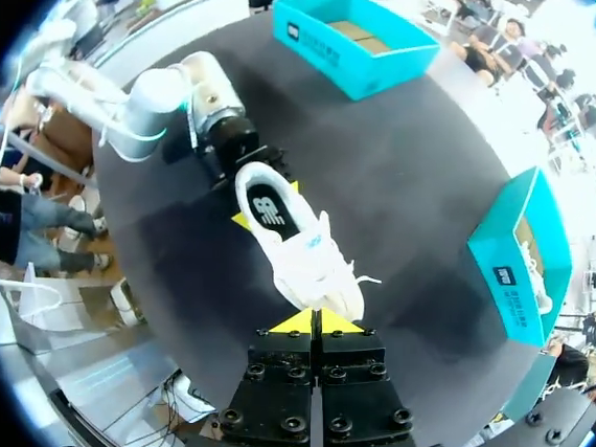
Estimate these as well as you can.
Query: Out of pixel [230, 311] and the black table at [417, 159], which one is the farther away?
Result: black table at [417, 159]
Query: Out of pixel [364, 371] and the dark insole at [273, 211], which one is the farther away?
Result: dark insole at [273, 211]
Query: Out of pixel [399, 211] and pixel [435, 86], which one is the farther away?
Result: pixel [435, 86]
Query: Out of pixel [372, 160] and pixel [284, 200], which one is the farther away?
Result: pixel [372, 160]
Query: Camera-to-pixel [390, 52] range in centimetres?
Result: 31.2
